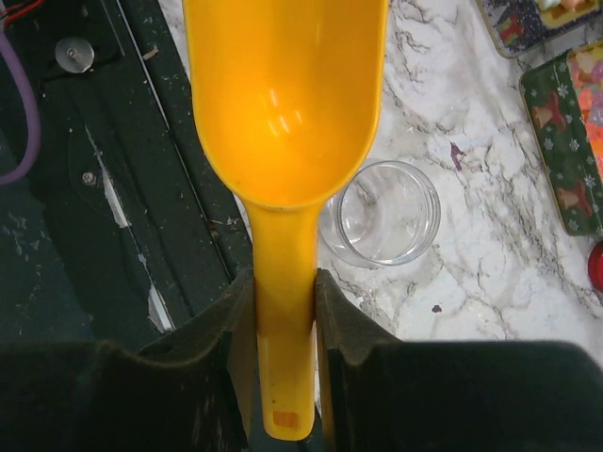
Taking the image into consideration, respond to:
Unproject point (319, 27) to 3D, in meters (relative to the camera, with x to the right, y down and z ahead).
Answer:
(0.005, -0.067, 0.122)

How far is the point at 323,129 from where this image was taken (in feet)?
0.414

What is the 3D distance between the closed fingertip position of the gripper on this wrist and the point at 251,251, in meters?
0.189

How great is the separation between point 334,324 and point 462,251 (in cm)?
30.0

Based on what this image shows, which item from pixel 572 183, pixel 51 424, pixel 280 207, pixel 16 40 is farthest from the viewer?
pixel 572 183

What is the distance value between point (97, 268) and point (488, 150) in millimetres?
372

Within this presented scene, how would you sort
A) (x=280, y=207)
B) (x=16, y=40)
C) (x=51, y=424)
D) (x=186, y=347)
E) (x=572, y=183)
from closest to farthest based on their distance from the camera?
(x=51, y=424) < (x=186, y=347) < (x=280, y=207) < (x=16, y=40) < (x=572, y=183)

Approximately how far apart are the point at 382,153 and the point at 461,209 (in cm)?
9.3

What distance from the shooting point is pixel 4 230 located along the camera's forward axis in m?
0.303

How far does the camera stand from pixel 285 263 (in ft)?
0.409

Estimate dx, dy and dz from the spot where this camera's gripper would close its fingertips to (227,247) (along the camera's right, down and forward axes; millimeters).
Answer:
(-63, -3, 182)

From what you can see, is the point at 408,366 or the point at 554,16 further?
the point at 554,16

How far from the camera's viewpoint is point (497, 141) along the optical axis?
35.3cm

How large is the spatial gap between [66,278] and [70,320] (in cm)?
3.6

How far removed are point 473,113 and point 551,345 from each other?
0.365 metres

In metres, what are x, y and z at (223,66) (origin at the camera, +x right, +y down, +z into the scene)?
(-0.027, -0.053, 0.121)

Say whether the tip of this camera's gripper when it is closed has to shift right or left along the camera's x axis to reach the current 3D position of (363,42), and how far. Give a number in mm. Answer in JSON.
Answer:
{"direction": "right", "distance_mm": 23}

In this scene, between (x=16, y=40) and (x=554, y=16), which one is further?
(x=554, y=16)

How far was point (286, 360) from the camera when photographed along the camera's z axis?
0.138 metres

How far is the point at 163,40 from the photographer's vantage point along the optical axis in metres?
0.319

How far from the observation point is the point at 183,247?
12.76 inches

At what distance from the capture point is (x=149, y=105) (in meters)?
0.317

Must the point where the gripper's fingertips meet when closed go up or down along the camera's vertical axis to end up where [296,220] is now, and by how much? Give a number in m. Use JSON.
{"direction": "up", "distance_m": 0.022}

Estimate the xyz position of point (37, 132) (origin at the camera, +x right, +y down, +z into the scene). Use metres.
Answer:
(-0.179, -0.065, 0.245)

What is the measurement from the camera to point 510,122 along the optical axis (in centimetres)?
35.4

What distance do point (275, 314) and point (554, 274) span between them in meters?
0.350

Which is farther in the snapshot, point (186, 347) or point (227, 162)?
point (227, 162)
